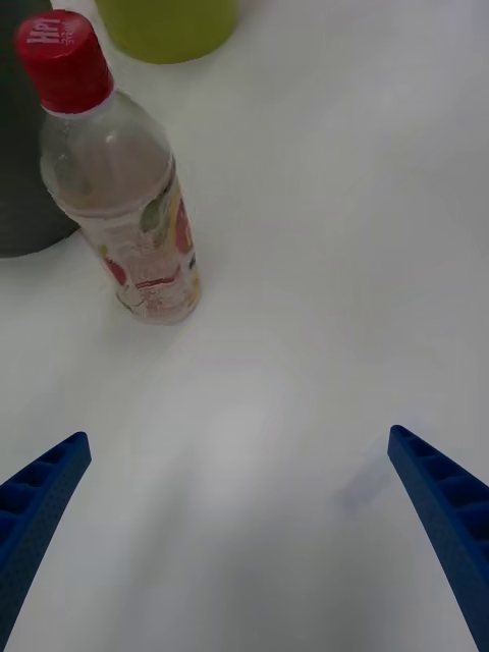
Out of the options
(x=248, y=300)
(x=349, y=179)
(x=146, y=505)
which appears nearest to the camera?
(x=146, y=505)

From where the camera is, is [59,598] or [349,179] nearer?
[59,598]

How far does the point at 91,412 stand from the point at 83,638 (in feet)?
0.476

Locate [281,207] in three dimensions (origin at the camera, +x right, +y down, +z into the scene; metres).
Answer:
(0.036, -0.112, 0.371)

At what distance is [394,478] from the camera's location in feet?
0.927

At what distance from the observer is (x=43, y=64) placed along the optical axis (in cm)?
14.6

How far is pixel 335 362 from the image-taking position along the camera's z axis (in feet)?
1.033

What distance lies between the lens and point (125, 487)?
0.287m

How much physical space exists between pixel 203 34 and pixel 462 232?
34.4 centimetres

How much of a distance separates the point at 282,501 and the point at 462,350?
182 millimetres

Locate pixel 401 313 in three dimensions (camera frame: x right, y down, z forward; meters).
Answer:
(0.131, -0.012, 0.328)

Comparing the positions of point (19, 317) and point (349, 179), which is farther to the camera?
point (349, 179)

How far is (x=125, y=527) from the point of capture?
27.7 cm

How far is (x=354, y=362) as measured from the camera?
0.315m

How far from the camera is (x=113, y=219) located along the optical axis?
0.203 m

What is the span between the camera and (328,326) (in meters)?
0.326

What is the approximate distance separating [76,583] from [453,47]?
623mm

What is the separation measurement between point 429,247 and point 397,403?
0.146 metres

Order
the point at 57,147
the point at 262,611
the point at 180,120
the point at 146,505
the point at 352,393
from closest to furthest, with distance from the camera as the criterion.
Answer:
the point at 57,147
the point at 262,611
the point at 146,505
the point at 352,393
the point at 180,120

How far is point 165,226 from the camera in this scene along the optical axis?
231 mm

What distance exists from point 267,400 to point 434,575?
15.8cm

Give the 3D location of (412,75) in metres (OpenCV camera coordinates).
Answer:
(0.183, -0.273, 0.429)

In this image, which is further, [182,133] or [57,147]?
[182,133]
